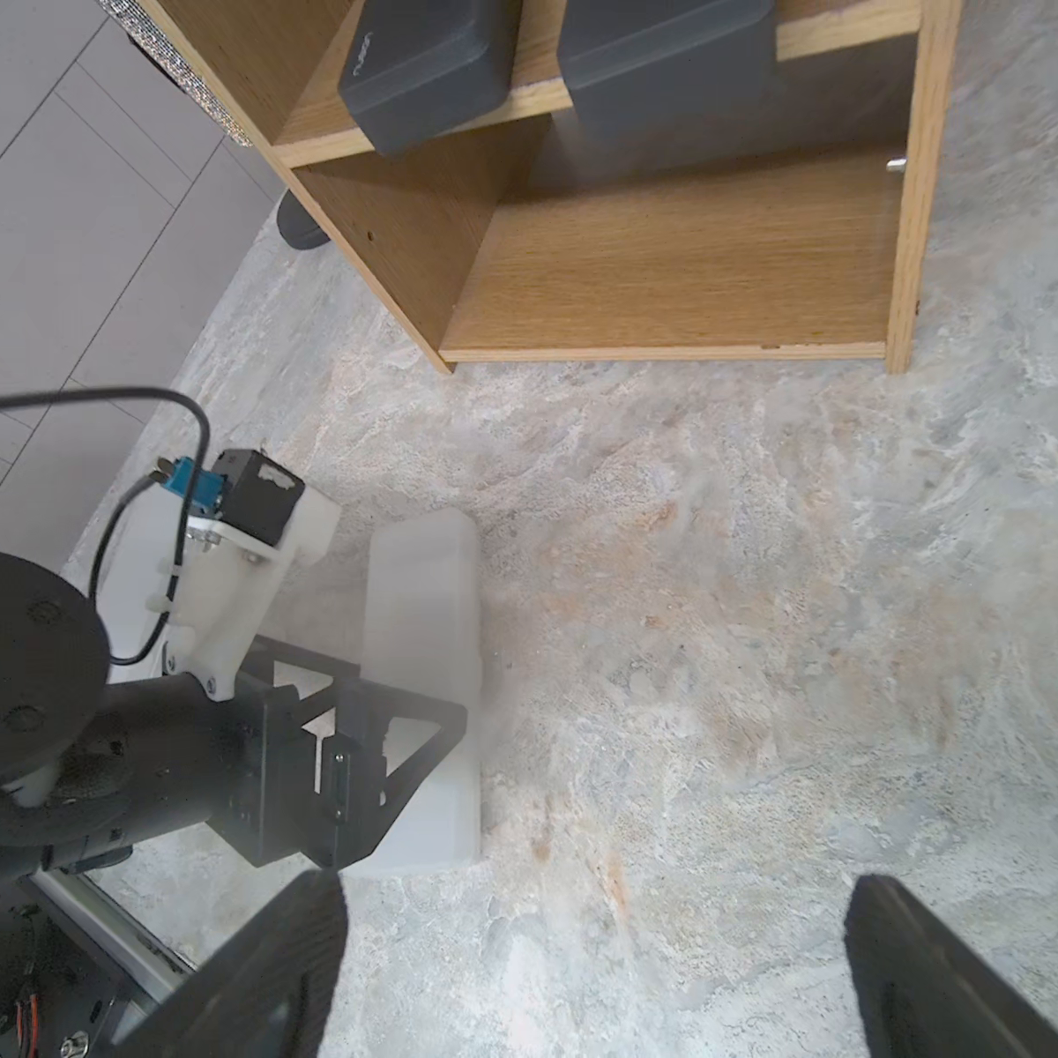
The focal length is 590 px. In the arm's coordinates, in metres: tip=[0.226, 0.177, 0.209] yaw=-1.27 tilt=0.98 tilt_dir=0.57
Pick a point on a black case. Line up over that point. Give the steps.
Black case: at (427, 75)
Going straight down, the gripper lands at: (767, 875)
Error right in the picture ≈ -0.079 m
Error up in the picture ≈ 0.272 m
Picture right, in the arm's axes = (cos(yaw), sin(yaw)) = (cos(-1.27), sin(-1.27)) = (0.296, -0.955)
Picture up, in the arm's axes = (-sin(yaw), cos(yaw)) = (0.955, 0.296)
Move = error right · picture right + error up · picture up = -0.079 · (0.296, -0.955) + 0.272 · (0.955, 0.296) = (0.236, 0.156) m
Target = tip + move = (0.226, 0.177) + (0.236, 0.156) = (0.462, 0.333) m
Length of the move = √(0.236² + 0.156²) = 0.283 m
Lined up before moving (within 0.02 m)? 0.283 ≥ 0.02, so no
